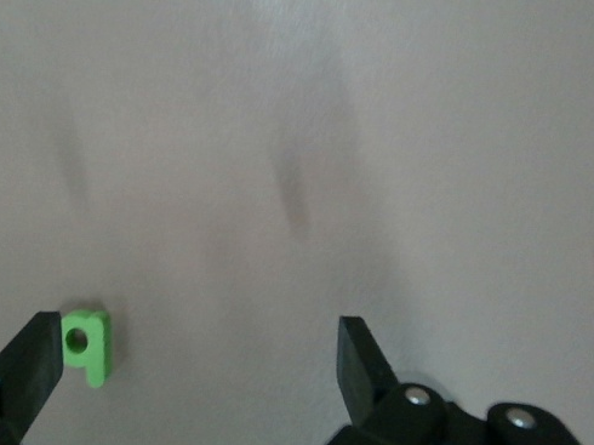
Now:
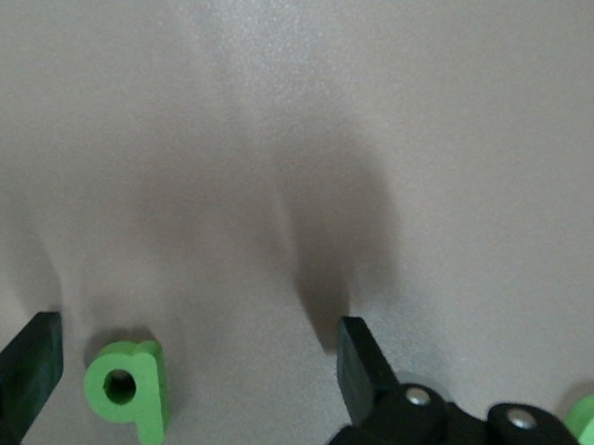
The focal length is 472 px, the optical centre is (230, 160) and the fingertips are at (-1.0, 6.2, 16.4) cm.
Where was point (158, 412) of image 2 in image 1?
[101, 362]
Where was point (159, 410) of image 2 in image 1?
[102, 360]
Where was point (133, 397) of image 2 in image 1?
[86, 349]
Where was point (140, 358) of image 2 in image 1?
[91, 322]
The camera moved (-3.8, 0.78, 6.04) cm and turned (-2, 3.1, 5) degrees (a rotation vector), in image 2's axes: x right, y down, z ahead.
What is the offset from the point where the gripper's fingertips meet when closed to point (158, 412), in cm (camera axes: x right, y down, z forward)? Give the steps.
In image 1: (101, 362)
Lens distortion: small
With the camera's turn undone = (101, 362) rotated by (2, -3.1, -5) degrees = (93, 357)
Disparity in x = 93 - 158 = -65 px
Pixels from centre = 93 - 230 = -137 px
Depth = (focal length × move right - pixels from centre × move ahead) / disparity = (472 × (-3.8) - (-137) × 6.04) / (-65) = (-1793.6 - (-827.48)) / (-65) = -966.12 / (-65) = 14.9 cm
Right of the camera = (x - centre x) × depth / focal length = (158 - 230) × 14.9 / 472 = -2.3 cm
Down from the camera = (y - centre y) × depth / focal length = (412 - 160) × 14.9 / 472 = 8.0 cm
From the fingertips = (right, down, depth) - fingertips = (-2.3, 8.0, 14.9) - (-1.0, 6.2, 16.4) = (-1.3, 1.8, -1.5) cm
Would closing now pinch that exact spot? maybe
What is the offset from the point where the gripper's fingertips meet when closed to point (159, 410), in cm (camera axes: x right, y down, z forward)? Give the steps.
In image 1: (102, 360)
Lens distortion: small
With the camera's turn undone = (102, 360) rotated by (2, -3.1, -5) degrees = (94, 355)
Disparity in x = 94 - 159 = -65 px
Pixels from centre = 94 - 230 = -136 px
Depth = (focal length × move right - pixels from centre × move ahead) / disparity = (472 × (-3.8) - (-136) × 6.04) / (-65) = (-1793.6 - (-821.44)) / (-65) = -972.16 / (-65) = 15.0 cm
Right of the camera = (x - centre x) × depth / focal length = (159 - 230) × 15.0 / 472 = -2.3 cm
Down from the camera = (y - centre y) × depth / focal length = (410 - 160) × 15.0 / 472 = 7.9 cm
From the fingertips = (right, down, depth) - fingertips = (-2.3, 7.9, 15.0) - (-1.0, 6.2, 16.4) = (-1.3, 1.7, -1.4) cm
Would closing now pinch that exact spot? maybe
